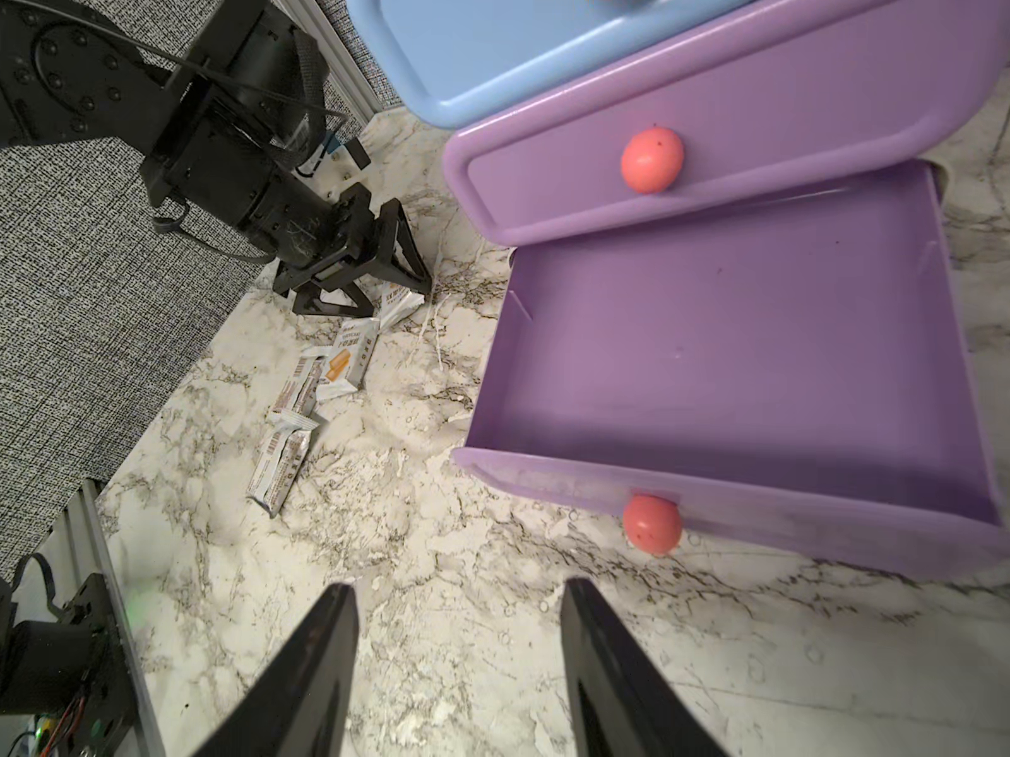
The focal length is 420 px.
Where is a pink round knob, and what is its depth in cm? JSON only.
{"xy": [651, 164], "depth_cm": 16.7}
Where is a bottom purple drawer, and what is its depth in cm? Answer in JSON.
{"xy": [727, 356], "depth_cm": 23.0}
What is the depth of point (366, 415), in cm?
38.6
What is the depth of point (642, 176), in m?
0.17
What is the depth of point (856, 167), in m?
0.16
